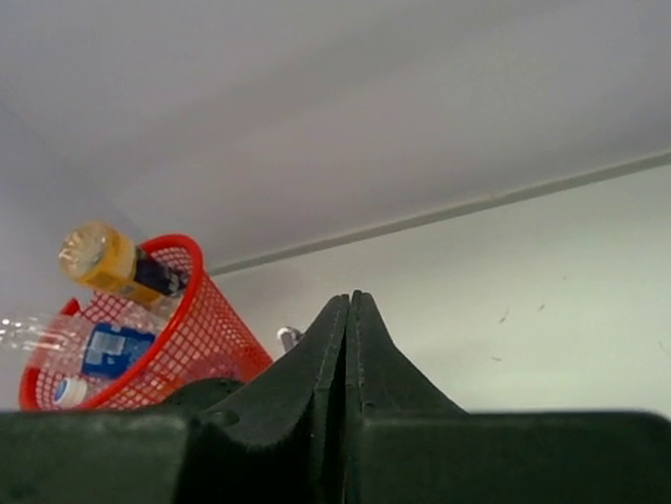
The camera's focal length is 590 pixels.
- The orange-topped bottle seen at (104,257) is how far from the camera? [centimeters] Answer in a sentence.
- The orange-topped bottle seen at (104,257) is at a depth of 59.1 centimeters.
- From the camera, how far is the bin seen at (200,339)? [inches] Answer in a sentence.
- Relative to the camera, the bin seen at (200,339) sits at a depth of 25.0 inches.
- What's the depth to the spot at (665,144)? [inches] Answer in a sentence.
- The depth of the spot at (665,144) is 27.5 inches.
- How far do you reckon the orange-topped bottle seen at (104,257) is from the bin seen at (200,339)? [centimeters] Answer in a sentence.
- Measured point to point, the orange-topped bottle seen at (104,257) and the bin seen at (200,339) are 12.9 centimeters apart.
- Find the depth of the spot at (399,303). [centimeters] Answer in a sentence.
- In this image, the depth of the spot at (399,303) is roughly 75.5 centimeters.
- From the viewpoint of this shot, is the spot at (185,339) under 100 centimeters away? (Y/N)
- Y.
